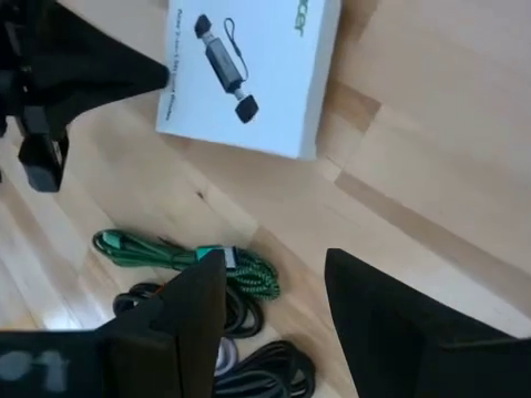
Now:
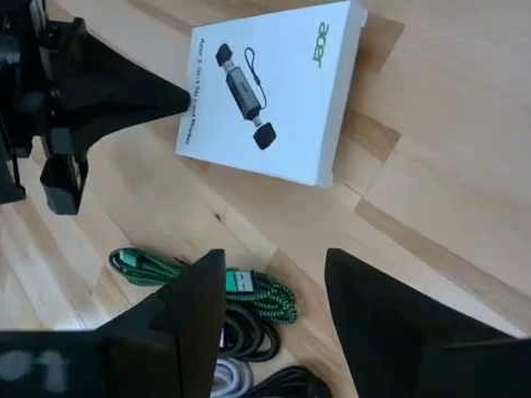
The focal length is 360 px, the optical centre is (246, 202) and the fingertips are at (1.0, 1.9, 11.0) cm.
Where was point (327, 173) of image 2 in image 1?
[310, 146]
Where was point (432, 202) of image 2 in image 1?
[414, 172]
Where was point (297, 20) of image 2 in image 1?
out of view
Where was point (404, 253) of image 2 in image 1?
[385, 225]
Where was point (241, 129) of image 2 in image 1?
[223, 103]
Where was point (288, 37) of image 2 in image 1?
[268, 5]
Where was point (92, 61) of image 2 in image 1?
[63, 36]
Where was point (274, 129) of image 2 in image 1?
[256, 101]
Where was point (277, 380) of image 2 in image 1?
[262, 355]
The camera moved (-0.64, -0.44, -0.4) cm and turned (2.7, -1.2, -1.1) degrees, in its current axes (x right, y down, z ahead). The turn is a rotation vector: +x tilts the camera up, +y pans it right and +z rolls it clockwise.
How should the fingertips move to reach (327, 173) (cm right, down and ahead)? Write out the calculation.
Match in image 1: (310, 146)
Lens distortion: small
With the camera's turn undone = (310, 146) rotated by (-2.7, 1.2, 1.1) degrees = (318, 164)
Shift in x = 318 - 327 = -9 px, too small to triangulate
Depth ≈ 17.7 cm
Right of the camera = (x - centre x) · depth / focal length = (327 - 246) · 17.7 / 360 = 4.0 cm
Down from the camera = (y - centre y) · depth / focal length = (173 - 202) · 17.7 / 360 = -1.4 cm
Offset = (right, down, depth) - fingertips = (4.0, -1.4, 17.7) - (1.0, 1.9, 11.0) = (3.0, -3.3, 6.7) cm
Between the fingers? no
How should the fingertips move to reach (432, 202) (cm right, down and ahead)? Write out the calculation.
Match in image 1: (414, 172)
Lens distortion: small
With the camera's turn undone = (414, 172) rotated by (-2.7, 1.2, 1.1) degrees = (423, 192)
Shift in y = 192 - 202 = -10 px
Pixels from centre = 192 - 202 = -10 px
Depth = (focal length · move down - pixels from centre · move ahead) / shift = (360 · (-0.44) - (-10) · (-0.4)) / (-10) = (-158.4 - 4) / (-10) = -162.4 / (-10) = 16.2 cm
Right of the camera = (x - centre x) · depth / focal length = (432 - 246) · 16.2 / 360 = 8.4 cm
Down from the camera = (y - centre y) · depth / focal length = (202 - 202) · 16.2 / 360 = 0.0 cm
Offset = (right, down, depth) - fingertips = (8.4, 0.0, 16.2) - (1.0, 1.9, 11.0) = (7.4, -1.9, 5.2) cm
Between the fingers? no
